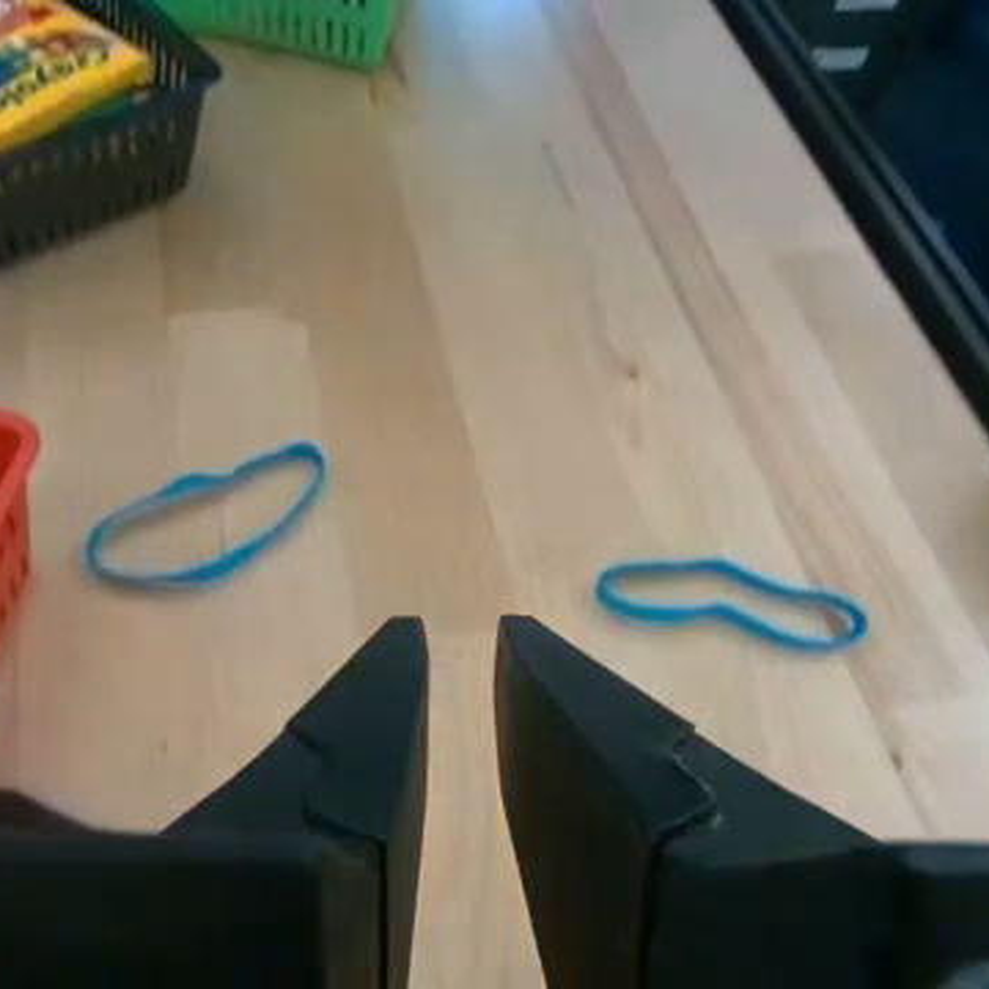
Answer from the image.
Were the yellow box at (1, 67) exchanged with an item placed at the very middle of the picture, in which direction, left or right, would the yellow box at (1, 67) be carried?

right

If the yellow box at (1, 67) were pushed directly toward the centre of the photo, which way would it move in the image, left or right?

right

